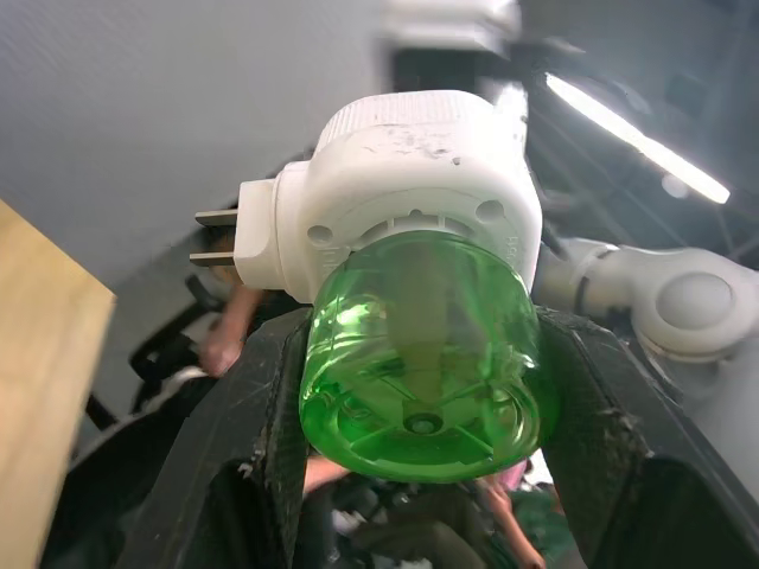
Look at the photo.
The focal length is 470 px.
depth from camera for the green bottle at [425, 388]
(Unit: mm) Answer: 72 millimeters
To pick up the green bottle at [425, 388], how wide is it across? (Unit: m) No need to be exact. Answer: 0.04 meters
